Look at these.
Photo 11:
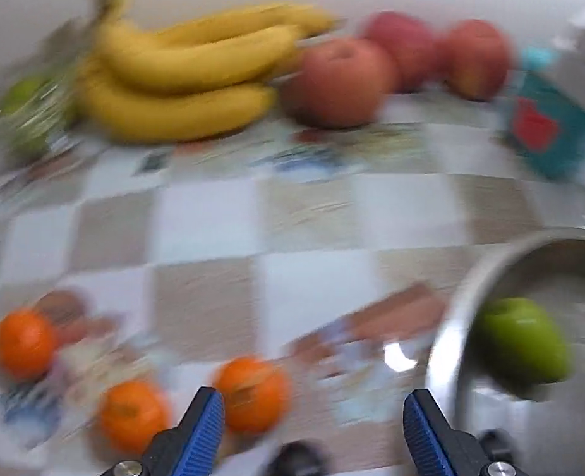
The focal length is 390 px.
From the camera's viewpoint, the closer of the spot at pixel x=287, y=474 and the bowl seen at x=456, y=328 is the spot at pixel x=287, y=474.
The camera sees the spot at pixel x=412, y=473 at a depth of 6 inches.
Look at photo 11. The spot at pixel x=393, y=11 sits 13 inches from the camera.
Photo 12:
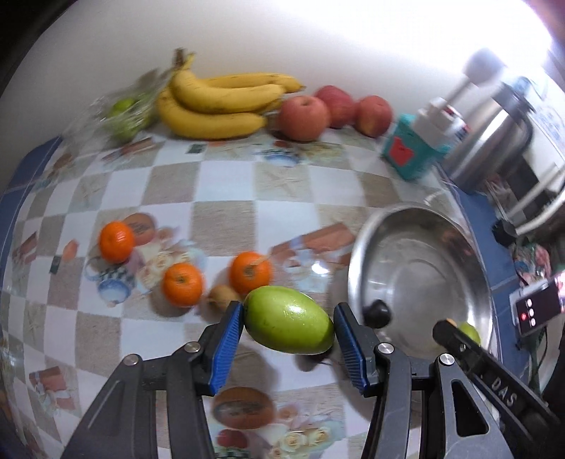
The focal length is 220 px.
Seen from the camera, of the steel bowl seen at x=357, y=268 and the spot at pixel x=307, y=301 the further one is the steel bowl seen at x=357, y=268.
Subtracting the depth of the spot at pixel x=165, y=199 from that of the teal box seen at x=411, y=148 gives 2 inches.
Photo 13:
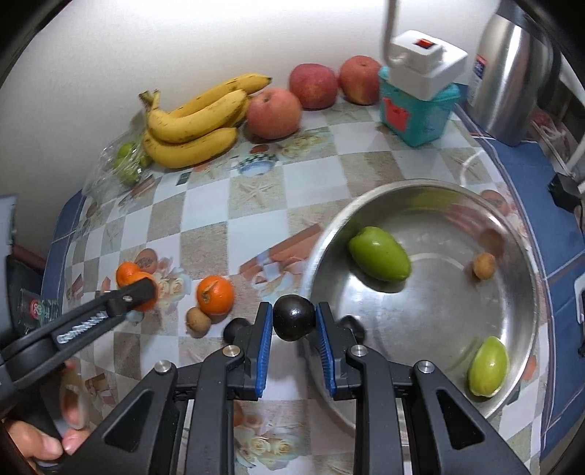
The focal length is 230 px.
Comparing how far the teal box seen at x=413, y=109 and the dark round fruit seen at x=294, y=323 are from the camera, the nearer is the dark round fruit.
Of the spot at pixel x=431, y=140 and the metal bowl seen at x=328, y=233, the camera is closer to the metal bowl seen at x=328, y=233.
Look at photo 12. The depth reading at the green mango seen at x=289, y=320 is 4 inches.
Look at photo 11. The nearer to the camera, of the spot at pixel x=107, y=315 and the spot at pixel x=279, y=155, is the spot at pixel x=107, y=315.
